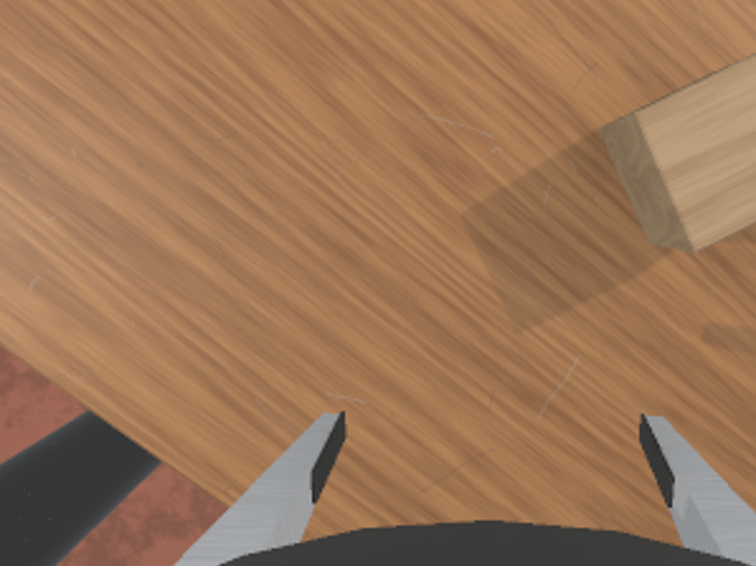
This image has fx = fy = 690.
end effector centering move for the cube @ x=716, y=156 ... 61 mm to the right, 44 mm up.
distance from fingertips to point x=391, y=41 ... 142 mm.
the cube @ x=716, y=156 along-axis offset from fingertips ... 75 mm.
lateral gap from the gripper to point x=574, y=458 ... 29 mm to the right.
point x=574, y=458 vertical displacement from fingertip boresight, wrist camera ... 62 mm down.
